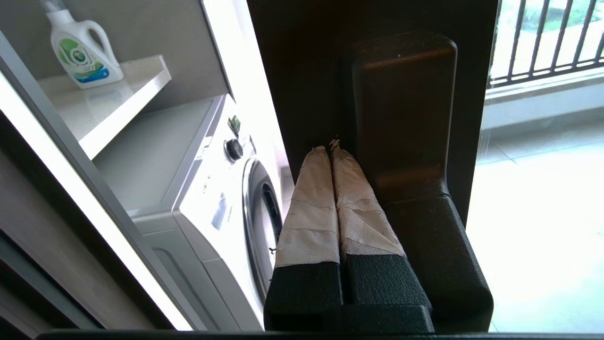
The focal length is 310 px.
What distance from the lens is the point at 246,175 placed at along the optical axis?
31.95 inches

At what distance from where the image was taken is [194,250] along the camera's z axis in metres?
0.547

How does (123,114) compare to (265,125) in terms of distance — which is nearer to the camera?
(123,114)

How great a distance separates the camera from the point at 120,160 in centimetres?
77.0

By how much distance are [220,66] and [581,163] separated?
1778 mm

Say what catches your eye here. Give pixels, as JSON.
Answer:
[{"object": "glass balcony door", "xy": [533, 145]}]

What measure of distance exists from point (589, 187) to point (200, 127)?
5.612 ft

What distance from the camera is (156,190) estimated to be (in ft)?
1.934

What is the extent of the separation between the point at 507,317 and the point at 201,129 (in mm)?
1169

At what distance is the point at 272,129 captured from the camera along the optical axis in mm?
1715

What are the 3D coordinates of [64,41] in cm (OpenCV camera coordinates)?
(-70.4, -39.7, 90.4)

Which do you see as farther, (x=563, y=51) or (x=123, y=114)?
(x=563, y=51)

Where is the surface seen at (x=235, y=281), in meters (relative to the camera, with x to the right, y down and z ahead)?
(-0.126, 0.203, 0.585)

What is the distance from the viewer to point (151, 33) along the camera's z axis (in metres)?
1.015

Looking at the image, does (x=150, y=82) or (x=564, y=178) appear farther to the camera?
(x=564, y=178)

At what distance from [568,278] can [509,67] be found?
3.976ft

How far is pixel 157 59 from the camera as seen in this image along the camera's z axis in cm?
106.2

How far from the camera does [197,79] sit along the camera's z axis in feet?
3.621
